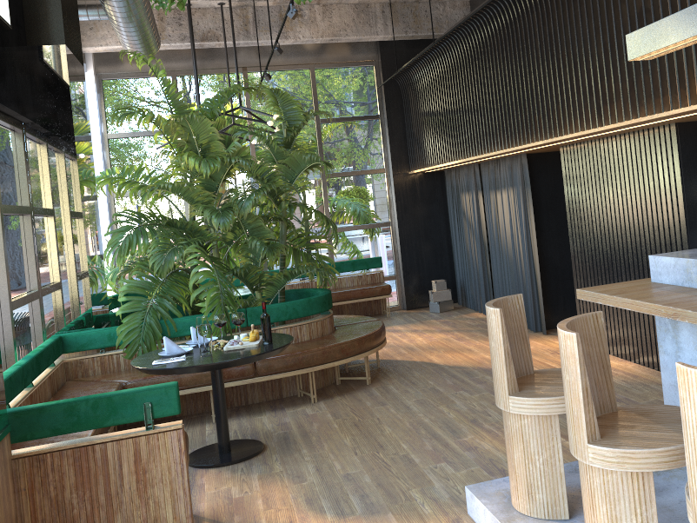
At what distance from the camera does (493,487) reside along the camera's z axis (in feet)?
13.2

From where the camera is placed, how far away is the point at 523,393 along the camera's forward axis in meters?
3.56

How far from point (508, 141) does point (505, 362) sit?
4489mm

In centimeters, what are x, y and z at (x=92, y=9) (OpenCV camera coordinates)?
(-291, -288, 904)

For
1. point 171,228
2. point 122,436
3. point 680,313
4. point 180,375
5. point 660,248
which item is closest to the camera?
point 680,313

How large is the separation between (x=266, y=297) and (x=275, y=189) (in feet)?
3.44

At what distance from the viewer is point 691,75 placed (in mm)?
4531

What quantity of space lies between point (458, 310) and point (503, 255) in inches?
70.4

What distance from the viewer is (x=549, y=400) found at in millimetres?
3427

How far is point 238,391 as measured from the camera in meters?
7.11

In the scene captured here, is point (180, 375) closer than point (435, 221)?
Yes

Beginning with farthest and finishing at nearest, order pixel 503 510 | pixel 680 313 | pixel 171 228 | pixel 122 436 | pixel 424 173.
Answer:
pixel 424 173 → pixel 171 228 → pixel 122 436 → pixel 503 510 → pixel 680 313

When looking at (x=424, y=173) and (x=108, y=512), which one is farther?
(x=424, y=173)

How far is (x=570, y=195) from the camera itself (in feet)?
24.5

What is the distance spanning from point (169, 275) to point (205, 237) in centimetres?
49

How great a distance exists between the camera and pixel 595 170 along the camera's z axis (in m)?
6.89

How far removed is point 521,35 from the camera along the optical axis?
22.8 ft

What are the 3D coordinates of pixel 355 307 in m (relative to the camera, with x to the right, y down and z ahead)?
(0.12, 0.66, 11.52)

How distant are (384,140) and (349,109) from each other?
2.26 feet

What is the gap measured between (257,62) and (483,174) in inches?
148

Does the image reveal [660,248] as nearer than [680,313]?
No

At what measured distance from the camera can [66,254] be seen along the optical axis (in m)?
6.91

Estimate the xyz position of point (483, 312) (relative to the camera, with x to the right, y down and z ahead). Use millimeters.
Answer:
(1813, 686, 10320)
